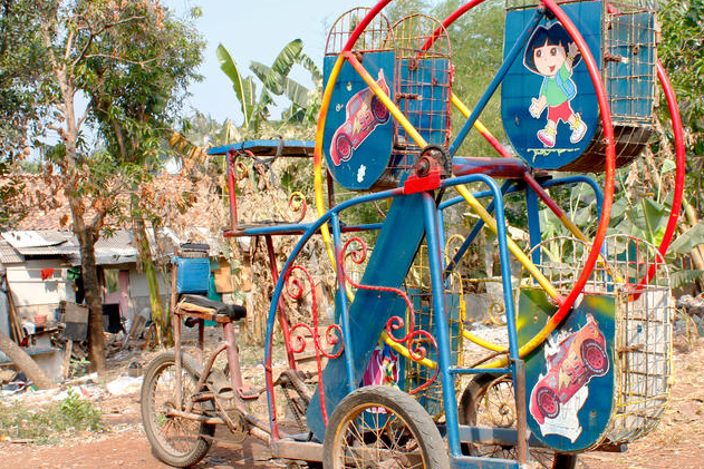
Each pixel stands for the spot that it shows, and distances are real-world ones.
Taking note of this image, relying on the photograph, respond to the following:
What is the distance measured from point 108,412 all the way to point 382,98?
232 inches

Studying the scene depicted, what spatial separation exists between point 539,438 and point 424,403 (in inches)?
44.8

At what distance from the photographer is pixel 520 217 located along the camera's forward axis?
19795 mm

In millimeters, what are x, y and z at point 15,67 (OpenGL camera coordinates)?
(-4678, 2323, -11702)

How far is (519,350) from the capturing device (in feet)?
13.2

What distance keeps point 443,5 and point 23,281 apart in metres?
12.9

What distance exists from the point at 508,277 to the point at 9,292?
1699cm

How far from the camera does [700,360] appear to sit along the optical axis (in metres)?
9.51

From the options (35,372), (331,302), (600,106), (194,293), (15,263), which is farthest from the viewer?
(15,263)

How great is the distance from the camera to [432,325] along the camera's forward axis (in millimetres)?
4985

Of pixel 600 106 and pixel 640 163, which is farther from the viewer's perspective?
pixel 640 163

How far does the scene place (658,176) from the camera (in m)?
12.4

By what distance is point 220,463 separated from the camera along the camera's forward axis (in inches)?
250

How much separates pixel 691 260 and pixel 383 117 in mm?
12726

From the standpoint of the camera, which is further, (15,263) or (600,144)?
(15,263)

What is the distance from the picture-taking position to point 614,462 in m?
5.64

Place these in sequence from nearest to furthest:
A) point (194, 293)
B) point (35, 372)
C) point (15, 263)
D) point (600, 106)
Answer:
point (600, 106)
point (194, 293)
point (35, 372)
point (15, 263)

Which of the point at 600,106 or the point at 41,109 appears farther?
the point at 41,109

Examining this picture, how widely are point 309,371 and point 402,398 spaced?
2.16 m

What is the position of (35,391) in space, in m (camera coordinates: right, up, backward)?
(-4.47, -2.22, -11.82)

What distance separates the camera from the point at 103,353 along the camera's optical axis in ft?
46.9

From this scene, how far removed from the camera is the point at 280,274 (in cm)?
520

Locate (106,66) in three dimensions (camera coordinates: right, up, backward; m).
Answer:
(-4.23, 2.91, -14.51)
